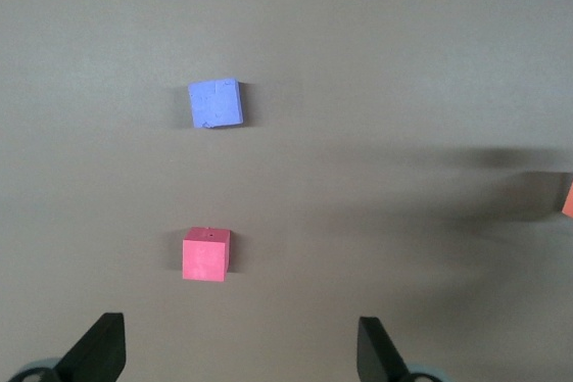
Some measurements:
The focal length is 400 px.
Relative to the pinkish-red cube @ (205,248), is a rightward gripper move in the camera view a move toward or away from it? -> away from
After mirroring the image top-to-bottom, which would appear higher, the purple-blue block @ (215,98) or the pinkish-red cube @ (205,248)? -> the pinkish-red cube
